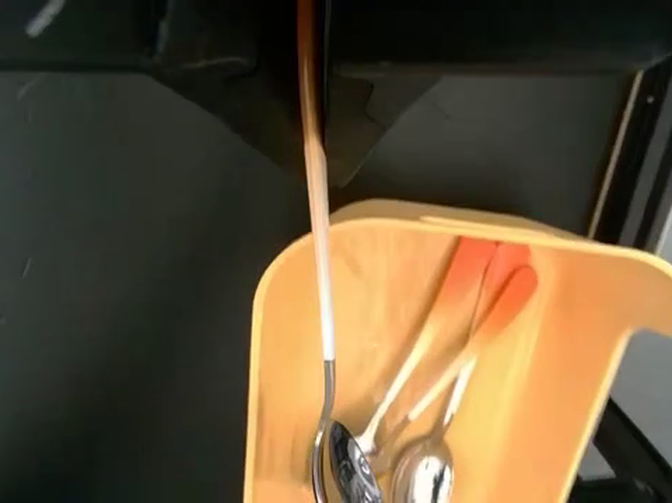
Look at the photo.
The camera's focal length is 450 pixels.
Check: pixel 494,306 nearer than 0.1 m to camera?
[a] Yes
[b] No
[b]

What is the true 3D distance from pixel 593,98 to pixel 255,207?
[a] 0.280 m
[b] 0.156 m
[b]

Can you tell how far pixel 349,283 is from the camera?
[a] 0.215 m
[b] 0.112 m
[a]

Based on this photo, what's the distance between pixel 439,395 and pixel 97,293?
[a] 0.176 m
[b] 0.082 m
[a]

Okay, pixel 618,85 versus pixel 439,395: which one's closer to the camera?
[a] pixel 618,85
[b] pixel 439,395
[a]

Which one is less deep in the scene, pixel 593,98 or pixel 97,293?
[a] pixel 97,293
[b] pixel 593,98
[b]

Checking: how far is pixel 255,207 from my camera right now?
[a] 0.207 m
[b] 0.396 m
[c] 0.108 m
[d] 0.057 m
[a]

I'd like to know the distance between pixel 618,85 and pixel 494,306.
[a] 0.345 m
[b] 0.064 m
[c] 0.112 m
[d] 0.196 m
[c]

